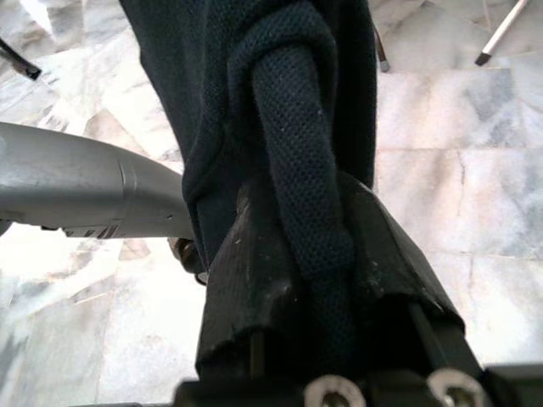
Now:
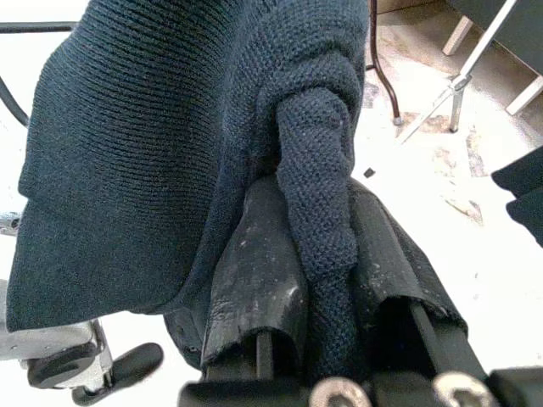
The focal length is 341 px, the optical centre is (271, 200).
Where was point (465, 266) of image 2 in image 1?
out of view
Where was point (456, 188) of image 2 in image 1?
out of view
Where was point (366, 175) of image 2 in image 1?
[481, 59]
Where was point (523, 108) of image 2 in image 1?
out of view
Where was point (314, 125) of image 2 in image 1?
moved
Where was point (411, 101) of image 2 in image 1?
out of view
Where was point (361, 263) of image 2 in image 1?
on the gripper
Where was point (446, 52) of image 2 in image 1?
out of view
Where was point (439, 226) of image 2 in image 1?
out of view
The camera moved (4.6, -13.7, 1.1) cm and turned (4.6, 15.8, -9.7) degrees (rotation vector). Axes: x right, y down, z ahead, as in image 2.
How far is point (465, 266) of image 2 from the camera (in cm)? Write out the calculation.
In image 1: out of view, so can't triangulate
Depth by eye ≈ 88.9 cm
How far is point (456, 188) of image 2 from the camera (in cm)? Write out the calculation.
In image 1: out of view, so can't triangulate
Depth by eye ≈ 99.9 cm
